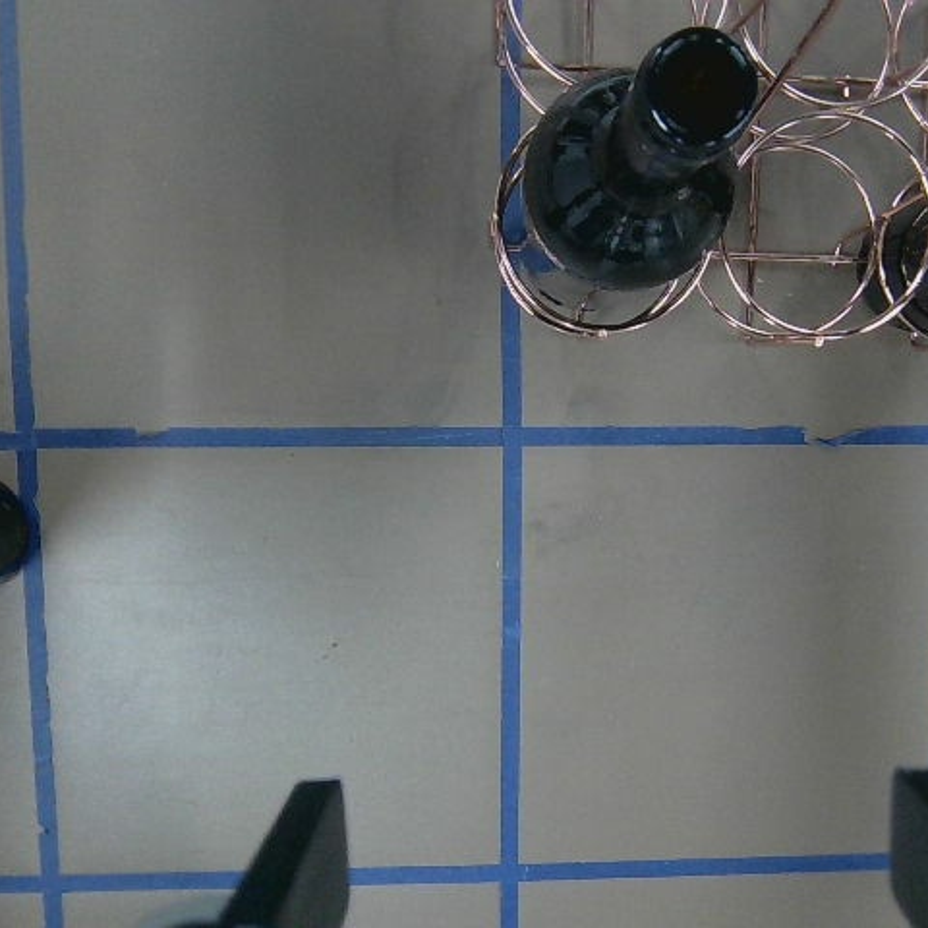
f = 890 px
<question>Work out where to send the fingers, relative to themselves, to reach the bottle located at (629, 165).
A) 11 mm to the right, then 133 mm down, then 102 mm forward
B) 11 mm to the right, then 133 mm up, then 102 mm forward</question>
<answer>B</answer>
